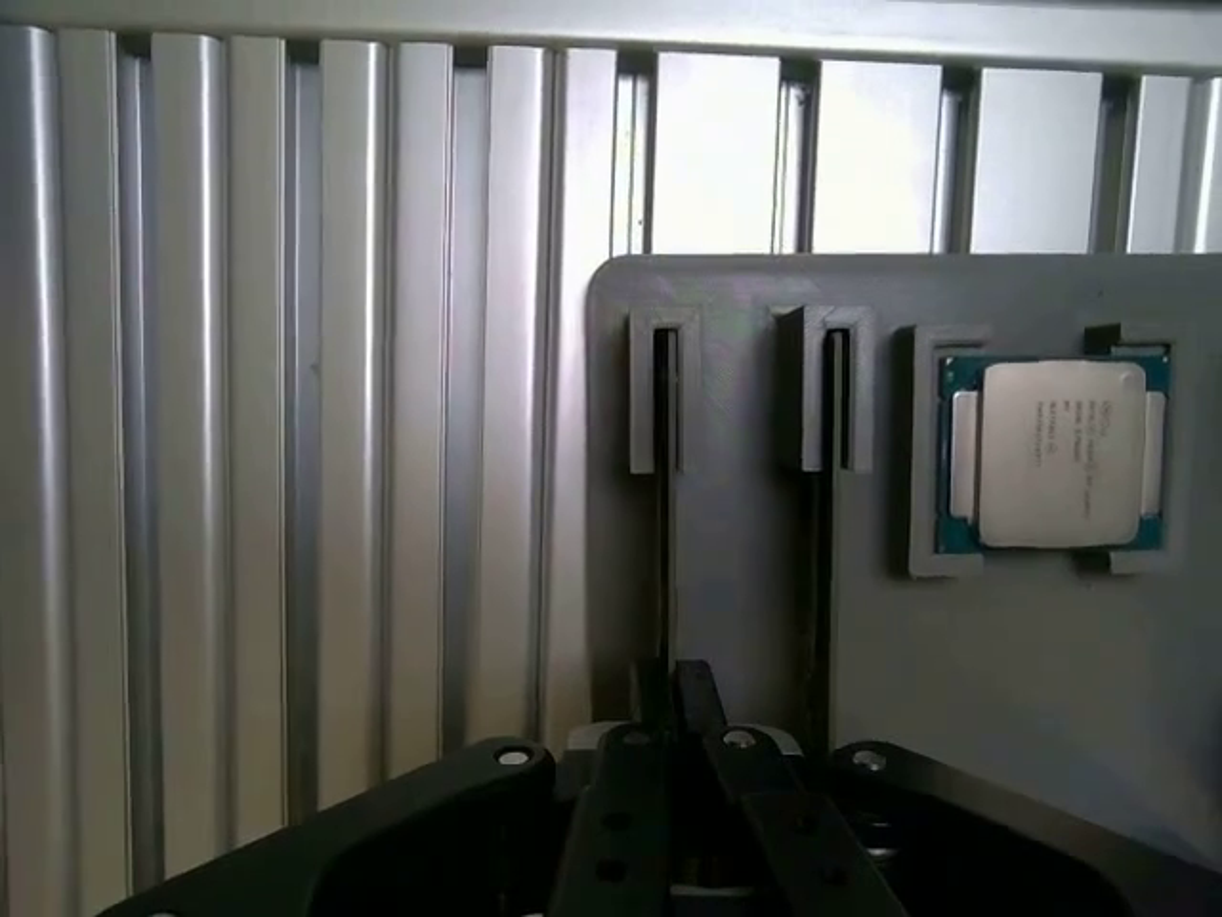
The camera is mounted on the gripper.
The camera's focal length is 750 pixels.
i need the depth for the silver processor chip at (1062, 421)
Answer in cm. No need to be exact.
17 cm
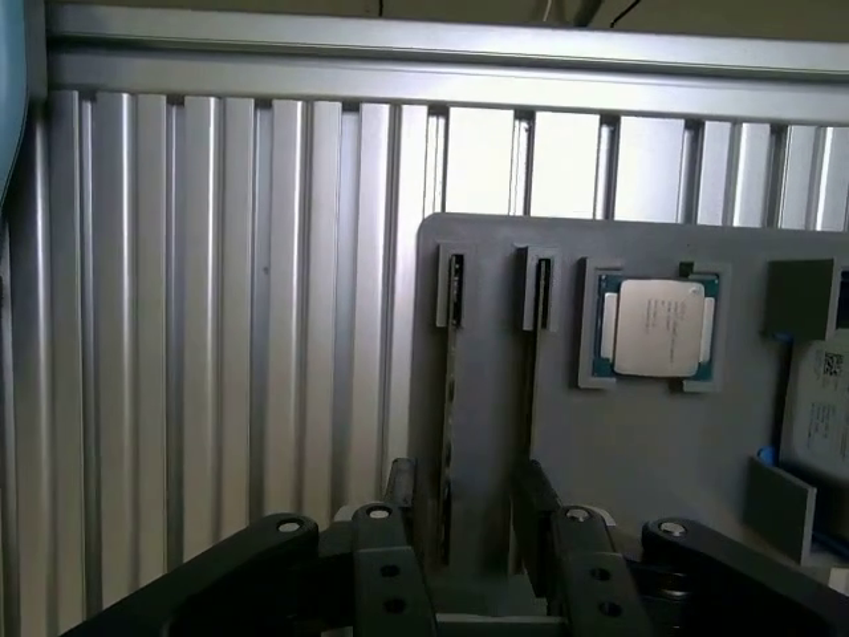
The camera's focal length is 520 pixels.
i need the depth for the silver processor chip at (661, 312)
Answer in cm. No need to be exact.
23 cm
